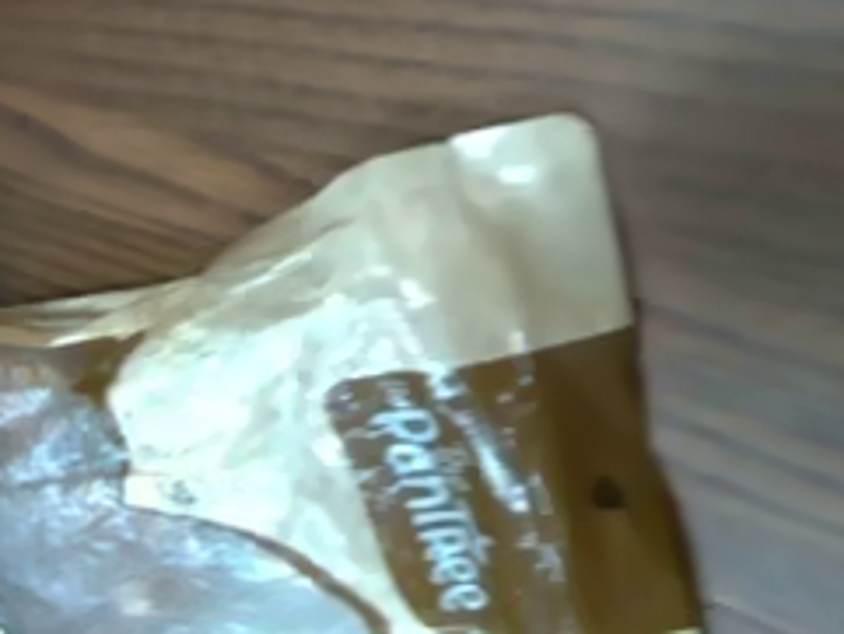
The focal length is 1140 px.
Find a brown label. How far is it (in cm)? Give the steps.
Location: (509, 474)
Opposite edges: (383, 539), (655, 472)
Size in the image = √((655 - 383)² + (539 - 472)²) = 280 px
Actual size ≈ 6.0 cm
Distance = focal length · actual size / size in the image = 1140 · 6.0 / 280 = 24.4 cm
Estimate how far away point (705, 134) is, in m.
0.213
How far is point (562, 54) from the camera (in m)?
0.218
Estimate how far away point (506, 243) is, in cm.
22.1
